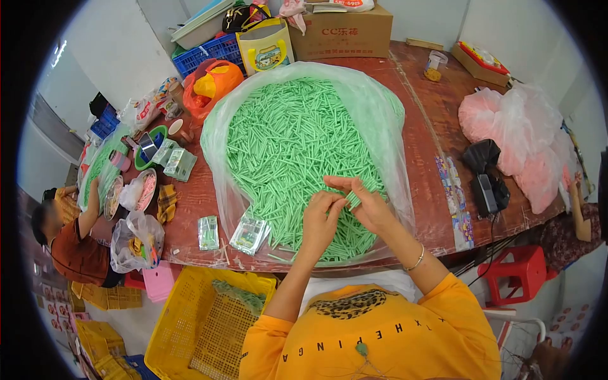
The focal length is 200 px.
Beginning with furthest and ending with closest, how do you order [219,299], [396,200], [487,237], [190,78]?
[219,299] → [190,78] → [487,237] → [396,200]

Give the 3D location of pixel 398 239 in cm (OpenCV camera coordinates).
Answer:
(15.5, 8.2, 35.2)

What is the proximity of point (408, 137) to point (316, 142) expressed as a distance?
0.347 metres

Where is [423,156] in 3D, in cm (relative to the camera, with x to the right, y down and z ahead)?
(35.3, -13.6, 57.7)

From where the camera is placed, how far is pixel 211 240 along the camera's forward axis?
505 mm

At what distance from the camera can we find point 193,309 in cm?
64.7

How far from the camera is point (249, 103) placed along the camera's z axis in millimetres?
514

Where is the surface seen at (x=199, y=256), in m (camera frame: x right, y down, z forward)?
(-0.364, 0.182, 0.500)

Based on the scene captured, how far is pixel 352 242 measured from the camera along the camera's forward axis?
18.36 inches

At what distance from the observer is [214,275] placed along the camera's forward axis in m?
0.799

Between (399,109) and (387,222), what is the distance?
1.184ft

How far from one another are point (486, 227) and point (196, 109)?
1.187 metres

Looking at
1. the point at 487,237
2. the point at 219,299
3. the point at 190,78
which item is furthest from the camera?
the point at 219,299

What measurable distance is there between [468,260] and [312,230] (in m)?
1.313

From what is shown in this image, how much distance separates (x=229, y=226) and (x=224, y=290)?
1.704 feet

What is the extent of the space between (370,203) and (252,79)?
1.534 feet

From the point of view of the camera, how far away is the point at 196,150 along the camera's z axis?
0.671 m

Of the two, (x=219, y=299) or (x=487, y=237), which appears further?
(x=219, y=299)

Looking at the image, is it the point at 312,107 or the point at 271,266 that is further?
the point at 312,107

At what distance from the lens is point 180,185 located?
2.002 feet

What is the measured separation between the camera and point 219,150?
0.443 metres

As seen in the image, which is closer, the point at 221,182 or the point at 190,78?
the point at 221,182

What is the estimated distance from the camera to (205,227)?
1.691 feet
